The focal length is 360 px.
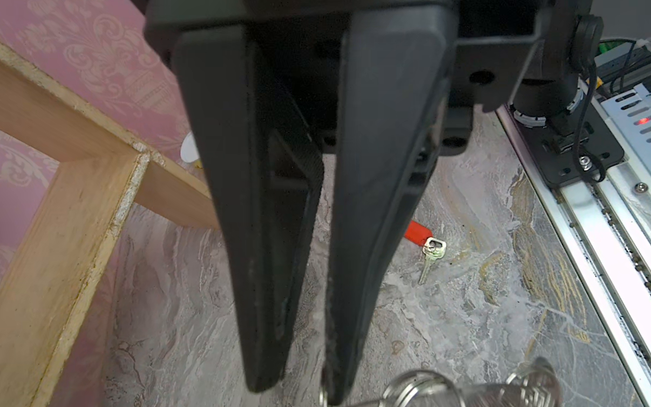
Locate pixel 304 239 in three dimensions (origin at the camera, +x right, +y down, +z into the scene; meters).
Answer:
(-0.007, 0.011, 0.116)

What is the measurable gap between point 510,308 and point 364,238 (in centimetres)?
34.4

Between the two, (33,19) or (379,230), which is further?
(33,19)

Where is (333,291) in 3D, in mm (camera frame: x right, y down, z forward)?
(2, 18, 77)

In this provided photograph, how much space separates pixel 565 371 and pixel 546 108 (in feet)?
0.798

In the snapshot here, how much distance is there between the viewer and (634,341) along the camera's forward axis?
0.304m

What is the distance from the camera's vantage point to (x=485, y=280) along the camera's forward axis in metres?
0.379

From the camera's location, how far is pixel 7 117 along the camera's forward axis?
409 mm

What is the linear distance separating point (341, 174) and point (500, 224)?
372 mm

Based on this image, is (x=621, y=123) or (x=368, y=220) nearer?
(x=368, y=220)

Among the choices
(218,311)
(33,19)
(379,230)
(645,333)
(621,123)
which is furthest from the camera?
(33,19)

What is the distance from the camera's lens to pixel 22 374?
0.340m

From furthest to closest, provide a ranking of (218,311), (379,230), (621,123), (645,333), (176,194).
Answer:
(218,311), (176,194), (621,123), (645,333), (379,230)

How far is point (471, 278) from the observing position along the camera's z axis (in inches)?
15.21

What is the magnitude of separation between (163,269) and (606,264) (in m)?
0.636

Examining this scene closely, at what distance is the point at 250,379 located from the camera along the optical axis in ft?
0.274

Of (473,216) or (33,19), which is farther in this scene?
(33,19)

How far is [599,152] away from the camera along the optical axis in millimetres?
369

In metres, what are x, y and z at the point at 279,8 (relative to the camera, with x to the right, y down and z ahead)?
(-0.010, -0.038, 0.079)

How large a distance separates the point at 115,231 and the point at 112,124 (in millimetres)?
103

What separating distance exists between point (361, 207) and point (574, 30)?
0.328 metres

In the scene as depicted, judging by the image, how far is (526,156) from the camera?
1.356 ft

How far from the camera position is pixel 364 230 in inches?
2.95
